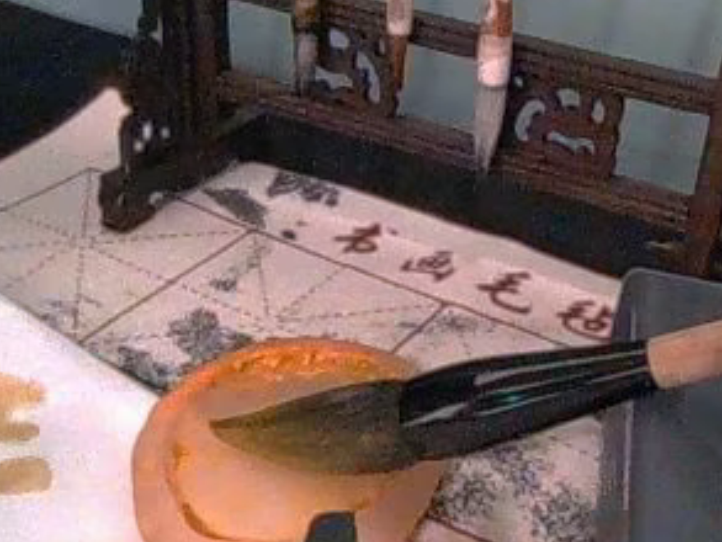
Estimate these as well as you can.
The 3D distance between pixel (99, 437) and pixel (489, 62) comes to 182 millimetres.
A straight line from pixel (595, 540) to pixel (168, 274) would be 212 millimetres long.
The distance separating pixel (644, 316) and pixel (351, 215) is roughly 198 millimetres.
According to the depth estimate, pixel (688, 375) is 235 millimetres from the camera.
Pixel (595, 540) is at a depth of 287 millimetres.
